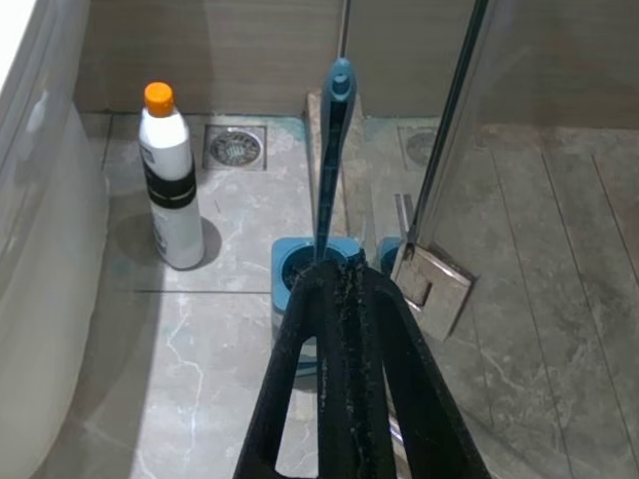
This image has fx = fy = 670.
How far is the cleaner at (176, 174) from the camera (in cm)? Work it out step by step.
Actual size ≈ 6.0 cm
Endpoints: (145, 178), (195, 172)
Apparent size = √((195 - 145)² + (178 - 172)²) = 50 px
Distance from the camera = focal length × actual size / apparent size = 670 × 6.0 / 50 = 80.4 cm
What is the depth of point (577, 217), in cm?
42.6
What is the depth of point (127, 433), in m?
0.818
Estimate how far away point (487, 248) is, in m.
0.496
